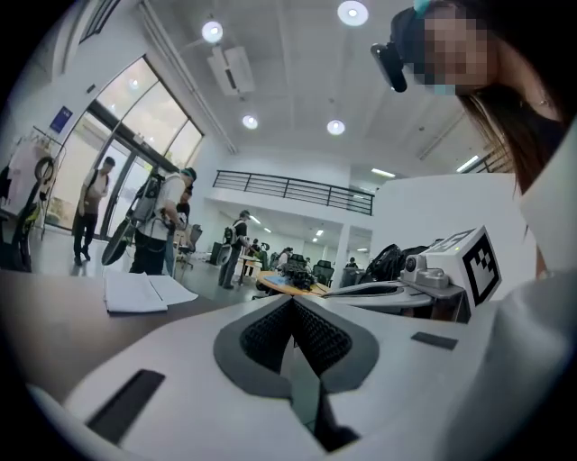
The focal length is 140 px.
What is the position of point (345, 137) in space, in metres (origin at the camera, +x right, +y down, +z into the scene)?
(2.170, -3.567, 4.448)

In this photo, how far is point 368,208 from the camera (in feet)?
13.844

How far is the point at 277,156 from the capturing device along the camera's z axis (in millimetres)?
4858

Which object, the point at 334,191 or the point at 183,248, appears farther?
the point at 334,191

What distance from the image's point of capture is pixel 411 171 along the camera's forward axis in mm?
4165

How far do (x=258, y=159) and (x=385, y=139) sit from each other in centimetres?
504.6

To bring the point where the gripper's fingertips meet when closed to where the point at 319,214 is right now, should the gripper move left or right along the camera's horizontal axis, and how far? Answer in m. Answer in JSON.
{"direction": "right", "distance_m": 0.912}

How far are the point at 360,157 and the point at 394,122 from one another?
70.44 inches

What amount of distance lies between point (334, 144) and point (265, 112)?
284.6 centimetres

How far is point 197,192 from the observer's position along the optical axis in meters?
4.201

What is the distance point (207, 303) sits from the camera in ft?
1.667

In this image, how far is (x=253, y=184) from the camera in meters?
4.711

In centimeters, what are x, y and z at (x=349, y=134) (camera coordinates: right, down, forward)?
(229.0, -364.1, 434.5)

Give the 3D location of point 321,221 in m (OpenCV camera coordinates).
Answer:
(1.006, -0.256, 4.223)

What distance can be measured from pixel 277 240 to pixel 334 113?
6668mm

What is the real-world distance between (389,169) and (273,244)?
22.366ft

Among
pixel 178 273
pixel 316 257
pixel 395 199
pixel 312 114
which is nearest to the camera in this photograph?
pixel 178 273

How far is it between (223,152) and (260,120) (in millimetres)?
1995

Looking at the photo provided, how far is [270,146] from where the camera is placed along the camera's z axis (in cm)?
488.1

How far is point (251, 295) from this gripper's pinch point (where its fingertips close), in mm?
3092

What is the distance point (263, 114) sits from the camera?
4.083 meters

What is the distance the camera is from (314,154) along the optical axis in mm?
4722

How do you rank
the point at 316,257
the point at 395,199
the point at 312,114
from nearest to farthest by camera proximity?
the point at 395,199 → the point at 312,114 → the point at 316,257

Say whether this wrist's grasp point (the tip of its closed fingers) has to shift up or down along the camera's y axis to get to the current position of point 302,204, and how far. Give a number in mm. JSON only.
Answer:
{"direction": "up", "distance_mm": 819}

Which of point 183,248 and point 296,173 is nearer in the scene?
point 183,248

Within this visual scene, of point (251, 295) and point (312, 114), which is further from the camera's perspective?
point (312, 114)

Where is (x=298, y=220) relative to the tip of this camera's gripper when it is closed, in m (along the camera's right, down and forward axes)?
(0.313, -0.367, 4.590)
